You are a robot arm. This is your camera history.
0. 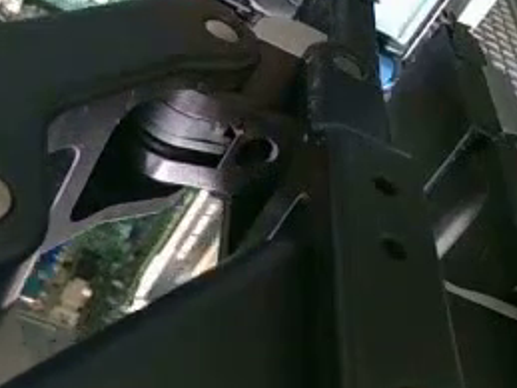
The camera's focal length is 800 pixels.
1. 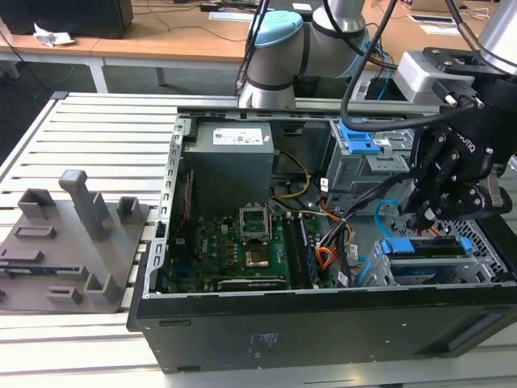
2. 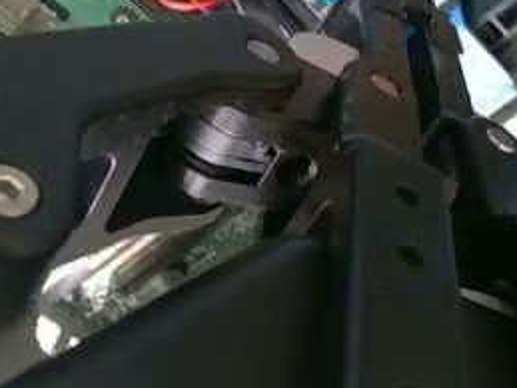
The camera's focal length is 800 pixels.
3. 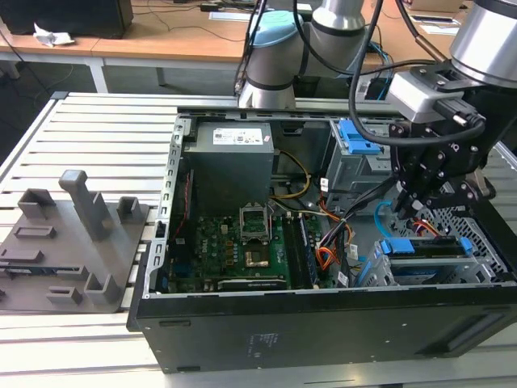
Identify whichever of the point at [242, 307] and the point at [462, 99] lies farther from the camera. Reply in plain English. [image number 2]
The point at [462, 99].
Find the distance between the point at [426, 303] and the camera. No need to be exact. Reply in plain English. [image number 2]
Roughly 8 cm.
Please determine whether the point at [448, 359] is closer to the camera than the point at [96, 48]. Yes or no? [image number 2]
Yes
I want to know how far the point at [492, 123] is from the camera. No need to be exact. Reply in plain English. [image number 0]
I'd say 12 cm.
